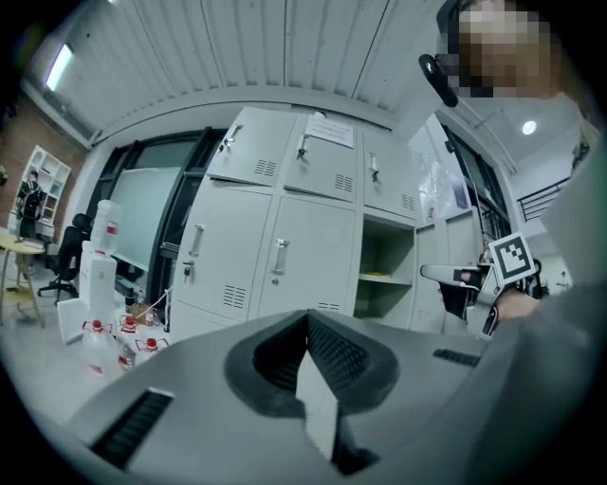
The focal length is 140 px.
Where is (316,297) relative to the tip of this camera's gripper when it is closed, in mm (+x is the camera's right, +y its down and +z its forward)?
(28, 115, 303)

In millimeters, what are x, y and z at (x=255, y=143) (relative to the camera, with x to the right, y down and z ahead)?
(-192, -389, 481)

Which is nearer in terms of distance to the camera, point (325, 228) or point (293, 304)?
point (293, 304)

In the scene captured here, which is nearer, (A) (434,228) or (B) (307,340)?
(B) (307,340)

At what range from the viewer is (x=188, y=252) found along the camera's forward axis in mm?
403

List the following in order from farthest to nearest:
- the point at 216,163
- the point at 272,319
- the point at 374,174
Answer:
the point at 374,174 → the point at 216,163 → the point at 272,319

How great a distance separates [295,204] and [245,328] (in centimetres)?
42.8

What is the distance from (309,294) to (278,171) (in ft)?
1.411

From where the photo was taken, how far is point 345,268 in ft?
1.438

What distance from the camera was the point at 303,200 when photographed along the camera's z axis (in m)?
0.470

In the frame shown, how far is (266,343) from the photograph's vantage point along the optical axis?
0.209 feet

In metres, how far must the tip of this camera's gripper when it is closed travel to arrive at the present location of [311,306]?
0.328

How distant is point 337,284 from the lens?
42.6 centimetres

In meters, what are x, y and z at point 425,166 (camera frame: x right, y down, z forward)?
(0.759, -0.478, 0.677)

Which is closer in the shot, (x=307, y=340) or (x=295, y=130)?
(x=307, y=340)

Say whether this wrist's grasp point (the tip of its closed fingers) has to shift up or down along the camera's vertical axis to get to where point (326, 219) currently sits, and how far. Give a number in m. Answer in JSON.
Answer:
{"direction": "up", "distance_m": 0.129}

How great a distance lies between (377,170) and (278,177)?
0.410 metres

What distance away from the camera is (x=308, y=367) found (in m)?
0.366

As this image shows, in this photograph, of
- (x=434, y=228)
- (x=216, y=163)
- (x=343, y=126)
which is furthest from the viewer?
(x=343, y=126)

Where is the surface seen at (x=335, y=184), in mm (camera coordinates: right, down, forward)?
(111, -208, 487)

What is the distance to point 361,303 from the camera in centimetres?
79.6

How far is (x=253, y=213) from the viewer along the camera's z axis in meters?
0.447

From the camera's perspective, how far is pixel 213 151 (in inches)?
55.82

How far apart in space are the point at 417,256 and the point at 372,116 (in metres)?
1.553

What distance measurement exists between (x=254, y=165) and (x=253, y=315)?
0.508 m

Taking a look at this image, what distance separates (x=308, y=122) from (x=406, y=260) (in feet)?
2.490

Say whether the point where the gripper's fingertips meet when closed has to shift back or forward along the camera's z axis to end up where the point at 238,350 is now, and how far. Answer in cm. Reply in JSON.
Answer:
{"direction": "back", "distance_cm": 5.5}
